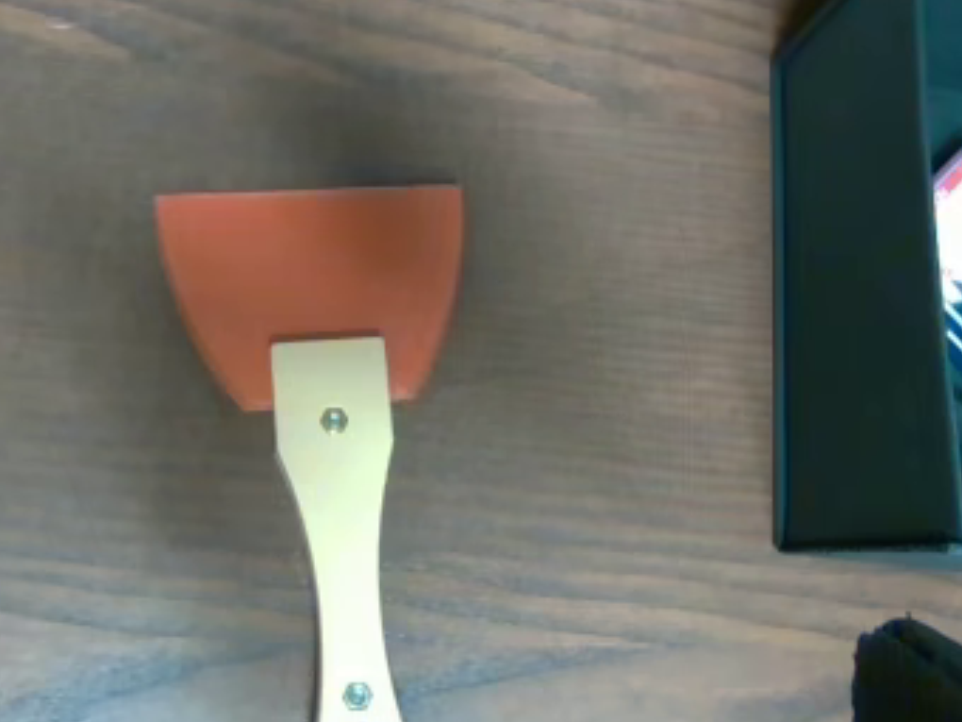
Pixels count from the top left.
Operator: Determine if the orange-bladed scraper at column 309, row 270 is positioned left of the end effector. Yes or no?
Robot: yes
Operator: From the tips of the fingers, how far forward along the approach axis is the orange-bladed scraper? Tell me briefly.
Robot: Estimated 192 mm.
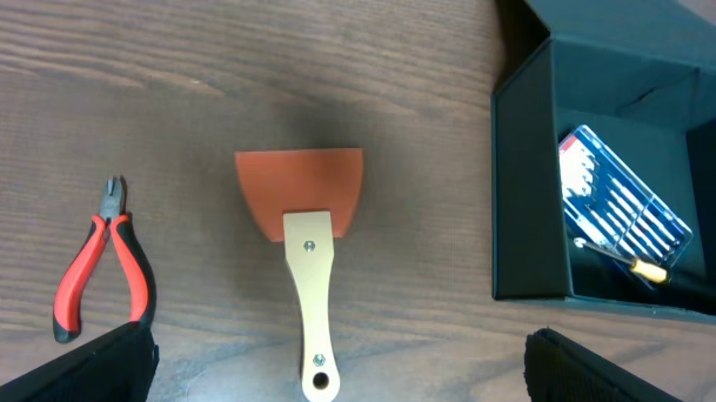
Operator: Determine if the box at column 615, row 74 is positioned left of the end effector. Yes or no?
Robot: no
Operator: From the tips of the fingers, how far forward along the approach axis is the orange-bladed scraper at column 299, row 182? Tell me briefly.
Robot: Estimated 192 mm.
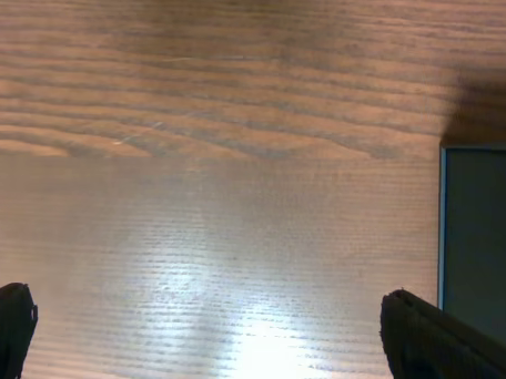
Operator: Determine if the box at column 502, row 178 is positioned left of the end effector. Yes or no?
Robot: no
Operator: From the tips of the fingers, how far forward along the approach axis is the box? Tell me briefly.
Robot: Estimated 112 mm.
